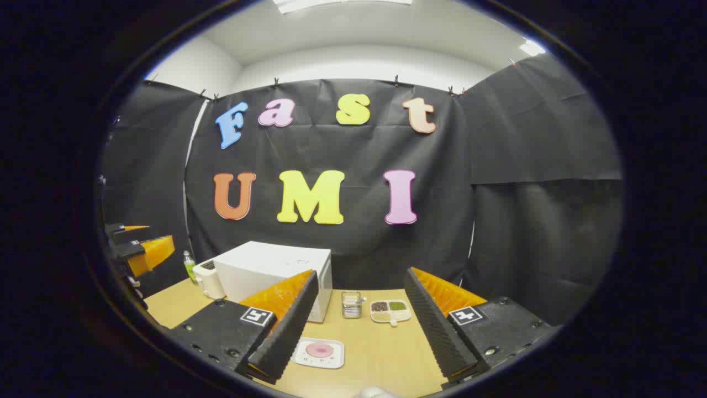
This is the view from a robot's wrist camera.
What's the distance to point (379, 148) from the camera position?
84.8 centimetres.
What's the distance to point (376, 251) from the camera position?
87.8 centimetres.
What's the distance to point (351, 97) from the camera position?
83.3 centimetres.
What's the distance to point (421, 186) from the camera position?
83.4 centimetres.
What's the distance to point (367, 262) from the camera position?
88.3 centimetres.
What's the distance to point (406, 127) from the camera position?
83.4 centimetres.
